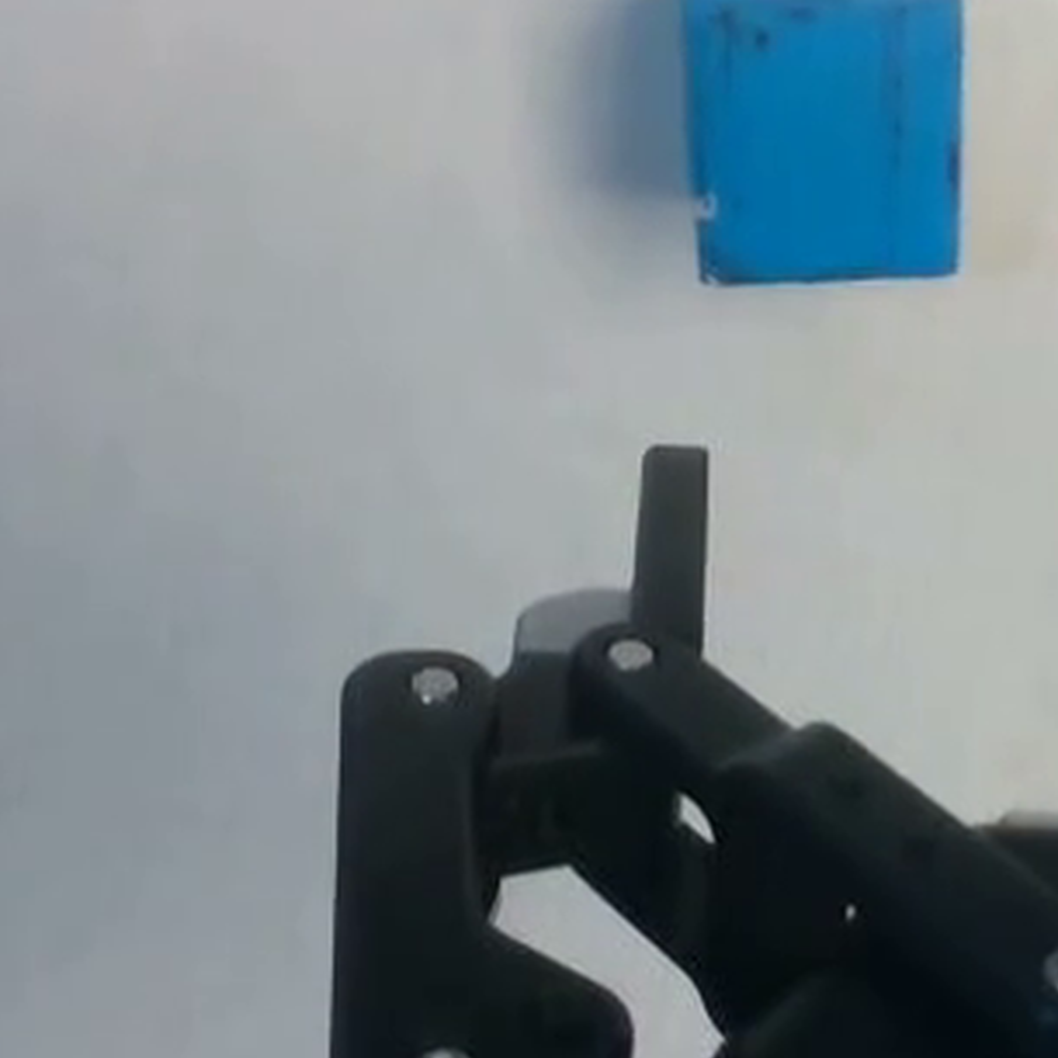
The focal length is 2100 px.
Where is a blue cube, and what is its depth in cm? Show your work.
Location: (813, 112)
Edge pixels: (685, 119), (962, 119)
Apparent span = 962 − 685 = 277 px
Actual span ≈ 4.9 cm
Distance from the camera = focal length × actual span ÷ apparent span = 2100 × 4.9 ÷ 277 = 37.1 cm
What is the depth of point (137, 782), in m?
0.502
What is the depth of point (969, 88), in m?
0.425
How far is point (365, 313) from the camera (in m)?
0.442
